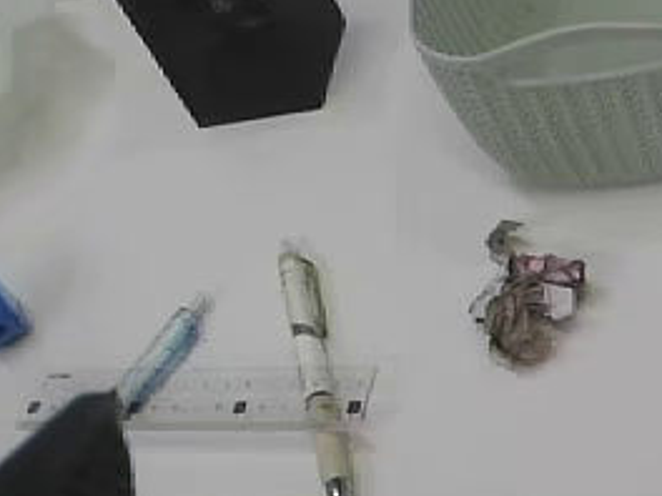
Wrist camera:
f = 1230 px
- measured distance the spot at pixel (497, 279) to the spot at pixel (219, 179) (cm): 18.7
- closer one (the spot at pixel (33, 151), the spot at pixel (402, 349)): spot at pixel (402, 349)
- depth at the spot at pixel (497, 279) (cm): 48.7
- closer one (the spot at pixel (181, 261), the spot at pixel (650, 296)): spot at pixel (650, 296)
- the spot at pixel (219, 179) range from camera (cm): 62.0
